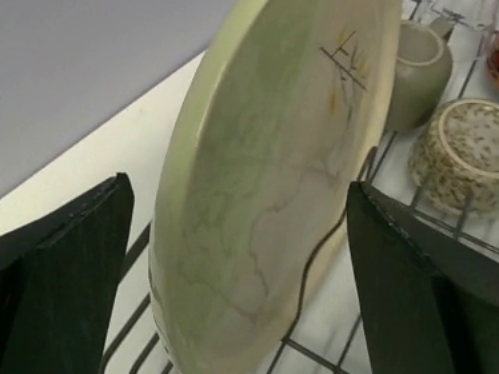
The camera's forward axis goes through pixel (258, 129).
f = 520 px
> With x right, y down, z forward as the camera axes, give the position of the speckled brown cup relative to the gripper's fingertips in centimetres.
13.4, -0.4, 15.8
